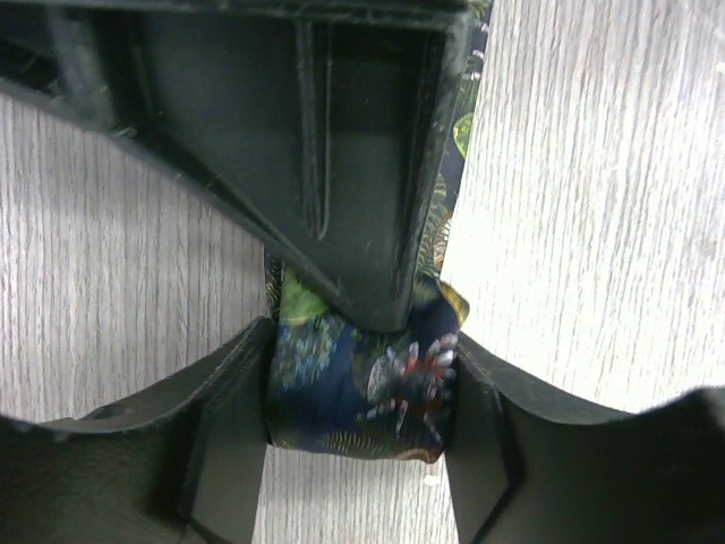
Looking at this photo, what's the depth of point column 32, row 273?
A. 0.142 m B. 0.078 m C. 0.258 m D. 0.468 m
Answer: A.
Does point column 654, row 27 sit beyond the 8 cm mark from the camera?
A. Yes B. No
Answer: A.
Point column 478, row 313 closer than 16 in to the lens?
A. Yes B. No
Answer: A.
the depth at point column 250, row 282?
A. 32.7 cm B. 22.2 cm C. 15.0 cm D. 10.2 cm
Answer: C.
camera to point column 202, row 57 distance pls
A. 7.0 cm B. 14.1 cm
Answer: A.
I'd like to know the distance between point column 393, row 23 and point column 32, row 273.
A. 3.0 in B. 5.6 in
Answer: B.
